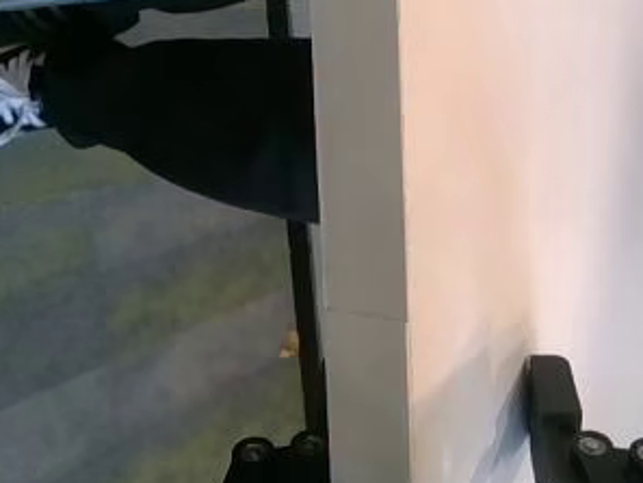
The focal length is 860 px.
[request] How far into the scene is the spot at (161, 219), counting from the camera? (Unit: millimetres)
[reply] 1219
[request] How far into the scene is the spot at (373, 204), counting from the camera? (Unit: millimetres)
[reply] 133
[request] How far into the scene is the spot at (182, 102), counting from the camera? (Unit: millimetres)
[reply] 751
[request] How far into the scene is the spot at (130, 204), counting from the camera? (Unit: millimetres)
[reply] 1170
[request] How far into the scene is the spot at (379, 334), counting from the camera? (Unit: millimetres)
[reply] 135
